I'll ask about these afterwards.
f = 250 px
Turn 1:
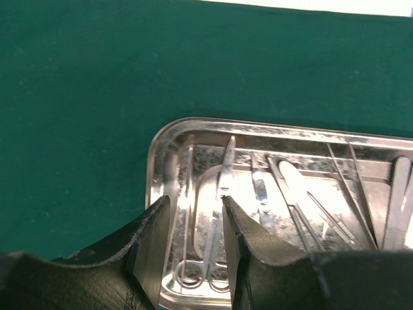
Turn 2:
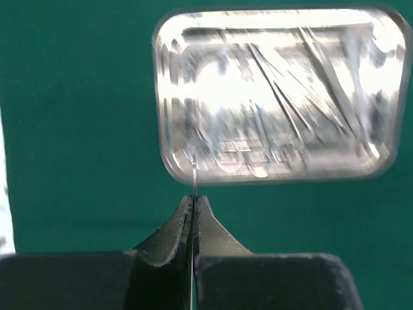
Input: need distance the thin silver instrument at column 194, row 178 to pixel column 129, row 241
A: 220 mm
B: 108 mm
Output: B
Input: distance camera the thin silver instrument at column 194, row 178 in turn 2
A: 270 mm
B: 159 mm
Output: A
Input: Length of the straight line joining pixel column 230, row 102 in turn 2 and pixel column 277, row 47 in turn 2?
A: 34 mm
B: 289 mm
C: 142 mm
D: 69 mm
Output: D
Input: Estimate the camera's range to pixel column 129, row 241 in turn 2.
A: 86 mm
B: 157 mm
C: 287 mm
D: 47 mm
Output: C
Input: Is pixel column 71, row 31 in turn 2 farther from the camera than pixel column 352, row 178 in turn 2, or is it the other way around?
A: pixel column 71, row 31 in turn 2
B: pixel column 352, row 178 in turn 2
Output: B
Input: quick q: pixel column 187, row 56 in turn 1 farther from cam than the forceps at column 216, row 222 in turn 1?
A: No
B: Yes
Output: A
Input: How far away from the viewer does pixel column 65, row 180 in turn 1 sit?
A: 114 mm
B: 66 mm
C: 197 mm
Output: C
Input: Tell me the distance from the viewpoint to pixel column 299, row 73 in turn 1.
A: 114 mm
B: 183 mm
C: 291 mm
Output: B
